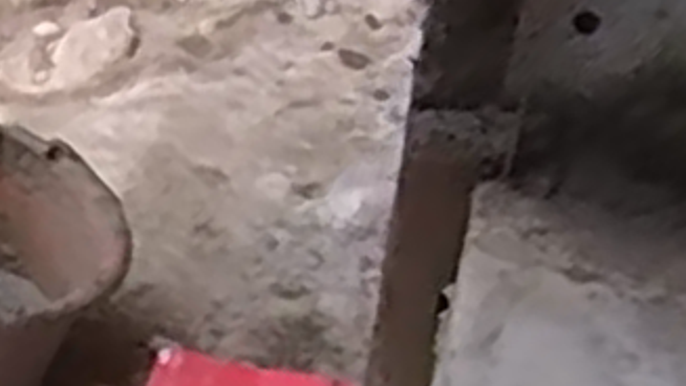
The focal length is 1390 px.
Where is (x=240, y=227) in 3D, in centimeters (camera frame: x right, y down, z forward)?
(-11.1, 3.7, 150.0)

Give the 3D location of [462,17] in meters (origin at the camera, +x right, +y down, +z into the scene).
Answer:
(0.019, -0.028, 0.222)

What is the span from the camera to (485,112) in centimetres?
22.7

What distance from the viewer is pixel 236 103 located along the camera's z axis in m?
1.691

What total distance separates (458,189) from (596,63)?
3.0cm

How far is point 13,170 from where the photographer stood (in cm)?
129.3

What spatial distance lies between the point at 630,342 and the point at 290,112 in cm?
147.2

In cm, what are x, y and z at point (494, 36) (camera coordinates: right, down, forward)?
(2.4, -2.5, 22.4)

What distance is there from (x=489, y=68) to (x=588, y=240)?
3.3 centimetres

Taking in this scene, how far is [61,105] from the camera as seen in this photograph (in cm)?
172.8

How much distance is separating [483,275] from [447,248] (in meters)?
0.026

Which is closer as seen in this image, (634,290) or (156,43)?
(634,290)

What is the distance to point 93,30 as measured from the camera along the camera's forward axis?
1.827 meters

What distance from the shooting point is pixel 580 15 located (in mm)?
217

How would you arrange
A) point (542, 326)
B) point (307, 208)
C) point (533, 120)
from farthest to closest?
point (307, 208)
point (533, 120)
point (542, 326)

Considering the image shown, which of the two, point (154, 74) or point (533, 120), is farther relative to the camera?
point (154, 74)

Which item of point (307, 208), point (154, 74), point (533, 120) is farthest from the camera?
point (154, 74)

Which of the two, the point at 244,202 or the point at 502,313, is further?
the point at 244,202

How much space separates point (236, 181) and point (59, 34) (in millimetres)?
402

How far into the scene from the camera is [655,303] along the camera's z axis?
0.208m

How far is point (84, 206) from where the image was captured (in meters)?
1.276

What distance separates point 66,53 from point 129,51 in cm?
7.9

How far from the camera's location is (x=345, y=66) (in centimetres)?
173.8
